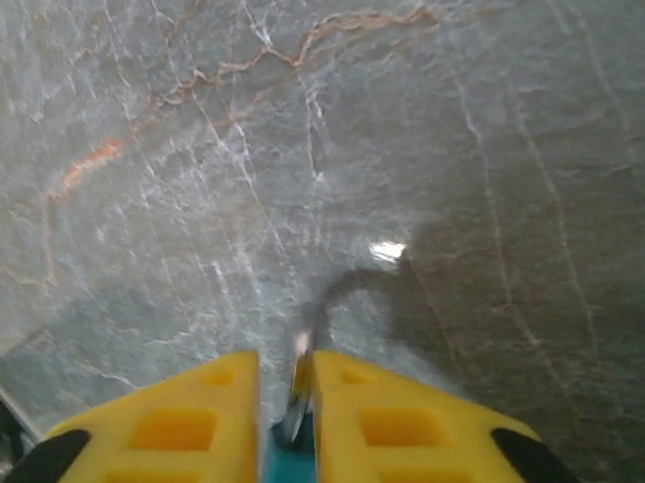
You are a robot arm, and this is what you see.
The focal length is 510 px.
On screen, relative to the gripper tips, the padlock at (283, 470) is lower.
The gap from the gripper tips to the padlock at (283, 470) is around 2.2 centimeters.
